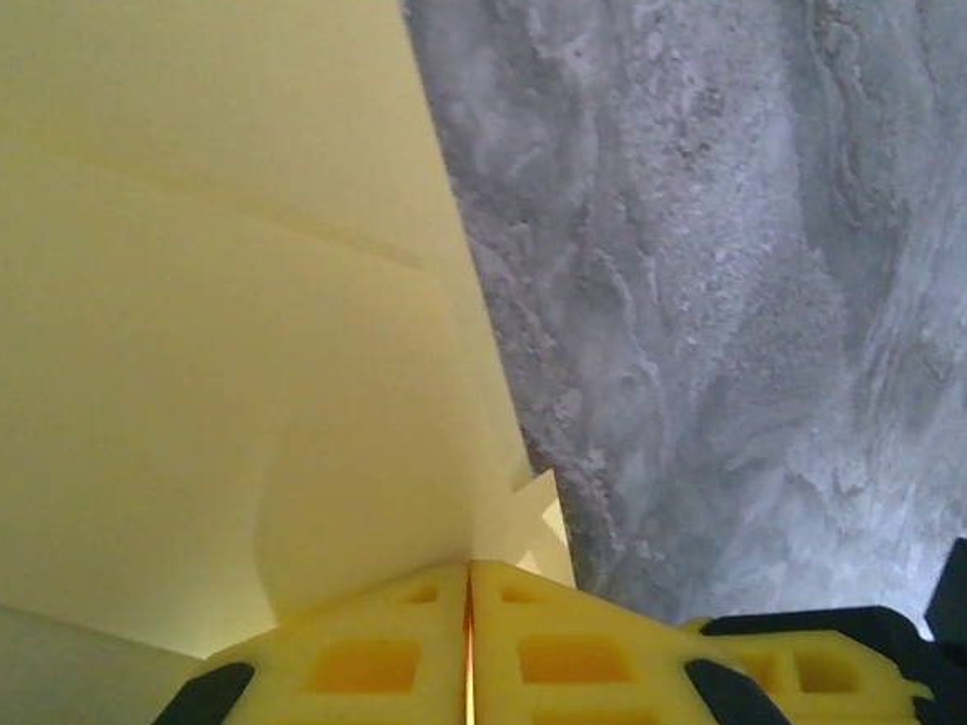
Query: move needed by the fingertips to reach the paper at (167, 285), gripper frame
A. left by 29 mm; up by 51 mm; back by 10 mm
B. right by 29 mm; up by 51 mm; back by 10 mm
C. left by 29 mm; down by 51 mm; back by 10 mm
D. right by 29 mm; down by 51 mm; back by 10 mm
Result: A.
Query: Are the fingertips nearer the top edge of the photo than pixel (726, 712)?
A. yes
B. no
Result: A.
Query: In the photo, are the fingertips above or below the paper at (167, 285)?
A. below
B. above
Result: A.
